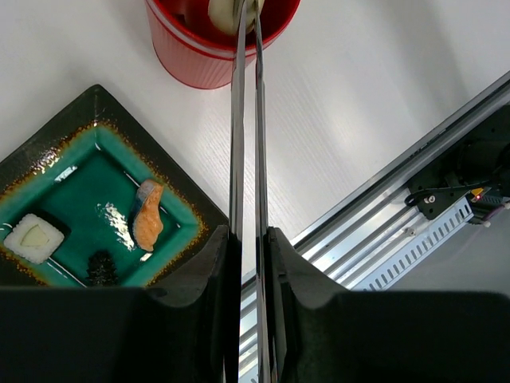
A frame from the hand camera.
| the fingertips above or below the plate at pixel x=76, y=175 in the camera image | below |
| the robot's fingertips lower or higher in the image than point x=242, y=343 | higher |
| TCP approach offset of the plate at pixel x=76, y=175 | 0.133 m |
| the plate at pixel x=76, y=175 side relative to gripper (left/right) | left |
